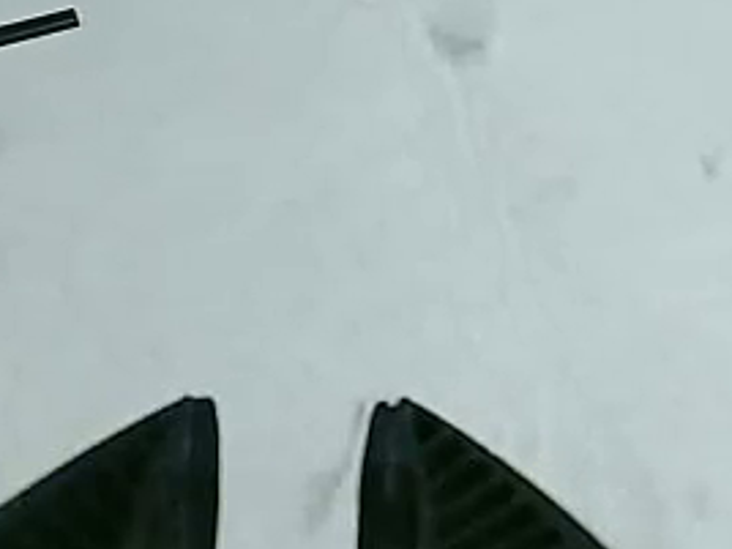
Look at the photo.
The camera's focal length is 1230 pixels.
The real-world distance between the spot at <621, 47> and the spot at <263, 274> is approximately 13 cm.
Measured from the camera, the spot at <241, 547> is 26 cm away.
Checking the spot at <263, 274> against the spot at <621, 47>, the farther from the camera turns out to be the spot at <621, 47>.
For the spot at <9, 96> versus the spot at <621, 528>, closer to the camera is the spot at <621, 528>.
